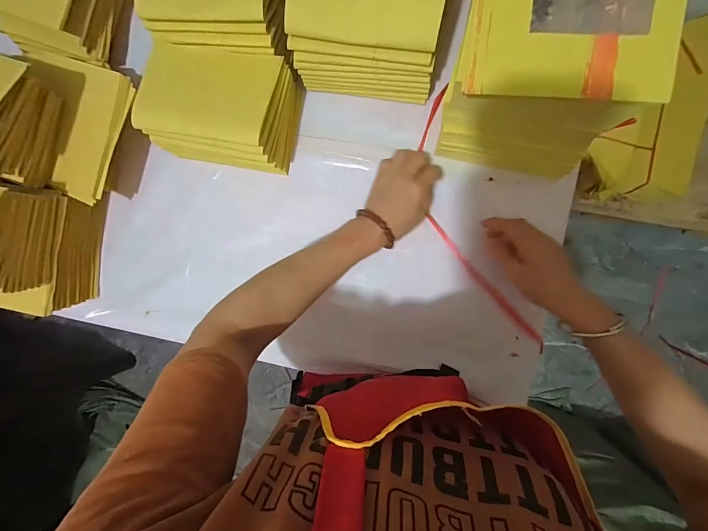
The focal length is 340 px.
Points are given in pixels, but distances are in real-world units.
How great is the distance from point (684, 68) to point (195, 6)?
127.3cm

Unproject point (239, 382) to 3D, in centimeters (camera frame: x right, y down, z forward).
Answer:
(-8.8, 8.9, 25.8)

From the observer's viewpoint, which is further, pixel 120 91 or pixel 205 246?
pixel 205 246

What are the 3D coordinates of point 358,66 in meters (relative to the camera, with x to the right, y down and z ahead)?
(0.005, -0.230, 0.395)

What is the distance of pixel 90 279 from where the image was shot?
1.673 feet

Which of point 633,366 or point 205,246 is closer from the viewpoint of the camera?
point 633,366

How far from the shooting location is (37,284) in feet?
1.430

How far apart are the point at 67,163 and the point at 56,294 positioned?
0.178m

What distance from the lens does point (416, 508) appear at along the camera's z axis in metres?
0.188

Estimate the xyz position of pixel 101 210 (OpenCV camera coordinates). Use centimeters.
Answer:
(-37.9, -8.2, 50.4)

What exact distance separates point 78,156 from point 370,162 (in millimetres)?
384

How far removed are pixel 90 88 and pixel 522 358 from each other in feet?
2.141

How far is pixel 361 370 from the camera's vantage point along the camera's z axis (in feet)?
1.587

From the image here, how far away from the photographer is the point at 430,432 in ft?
0.809

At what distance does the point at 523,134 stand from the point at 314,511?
1.224ft

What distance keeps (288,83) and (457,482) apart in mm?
437

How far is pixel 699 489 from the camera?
270 millimetres

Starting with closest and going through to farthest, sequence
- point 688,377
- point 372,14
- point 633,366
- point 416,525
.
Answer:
1. point 416,525
2. point 633,366
3. point 372,14
4. point 688,377

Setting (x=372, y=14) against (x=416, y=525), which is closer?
(x=416, y=525)

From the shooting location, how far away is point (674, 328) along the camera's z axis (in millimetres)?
1280

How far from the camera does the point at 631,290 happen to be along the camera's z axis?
1269mm

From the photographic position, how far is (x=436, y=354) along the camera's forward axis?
0.477 m

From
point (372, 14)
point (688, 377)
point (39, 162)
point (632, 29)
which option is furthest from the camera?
point (688, 377)
